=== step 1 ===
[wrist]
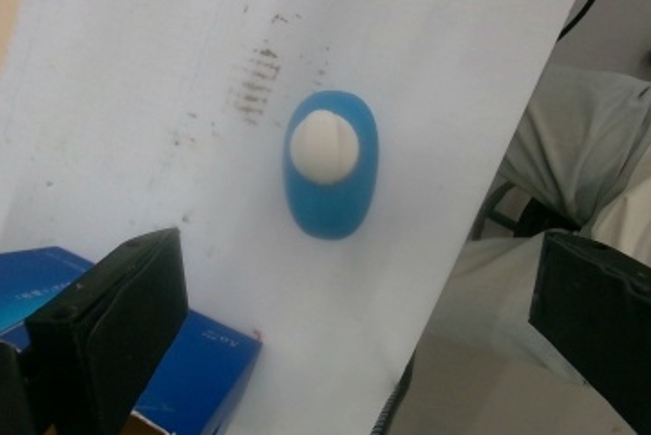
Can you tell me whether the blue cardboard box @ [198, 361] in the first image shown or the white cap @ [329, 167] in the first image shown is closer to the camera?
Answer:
white cap
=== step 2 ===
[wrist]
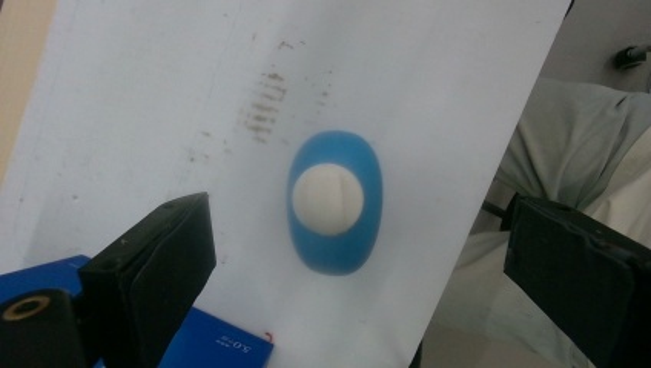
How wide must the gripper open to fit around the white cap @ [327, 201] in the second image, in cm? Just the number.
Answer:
3.2
